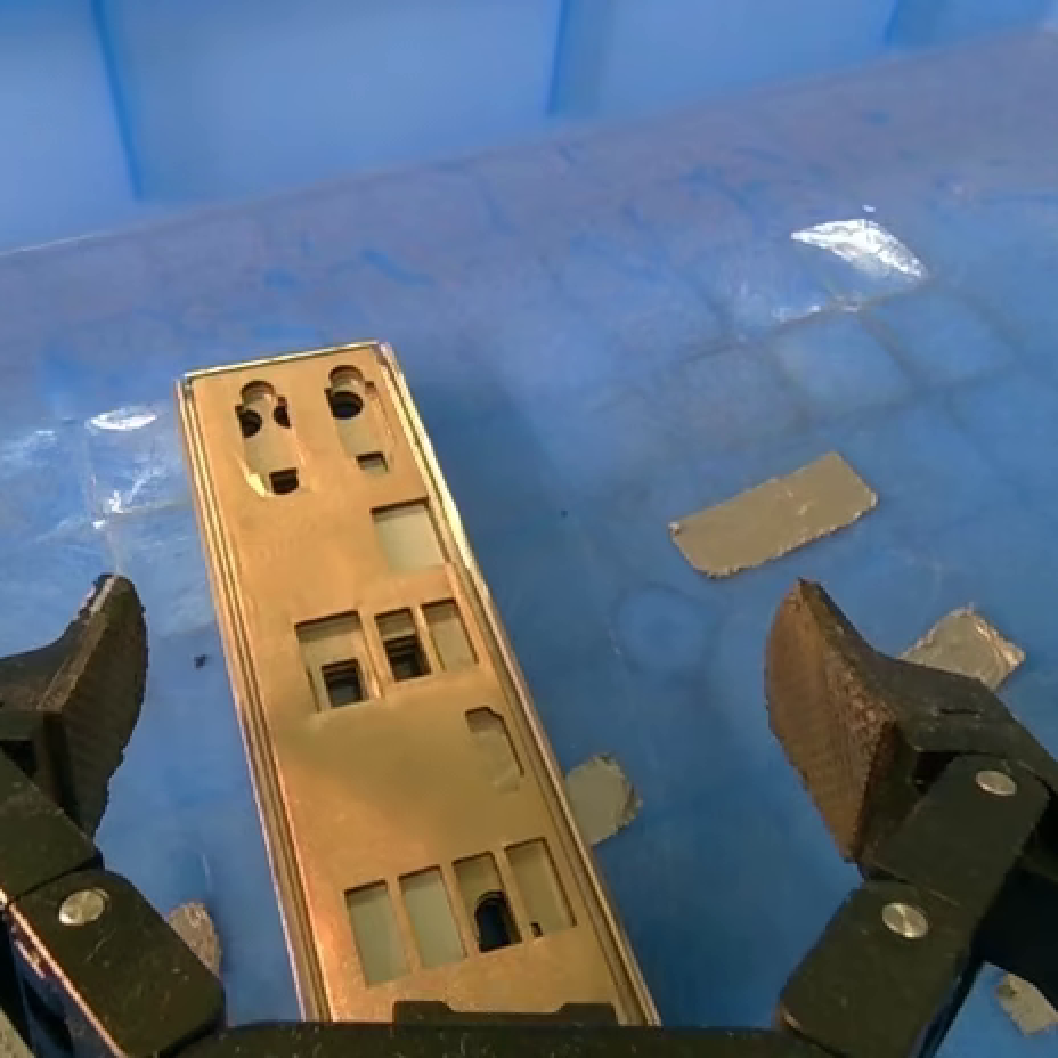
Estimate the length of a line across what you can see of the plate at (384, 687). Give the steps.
Physical size ≈ 4.6 cm
Edges: (242, 735), (524, 678)
Size in pixels = √((524 - 242)² + (735 - 678)²) = 288 px
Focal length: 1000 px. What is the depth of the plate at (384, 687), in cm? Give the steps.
Depth = focal length × physical size / size in pixels = 1000 × 4.6 / 288 = 16.0 cm
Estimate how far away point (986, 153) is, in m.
0.293
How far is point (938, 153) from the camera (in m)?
0.292
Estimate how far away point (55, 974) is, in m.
0.079
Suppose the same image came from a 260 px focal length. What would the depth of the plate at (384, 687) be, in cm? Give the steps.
Depth = focal length × physical size / size in pixels = 260 × 4.6 / 288 = 4.2 cm
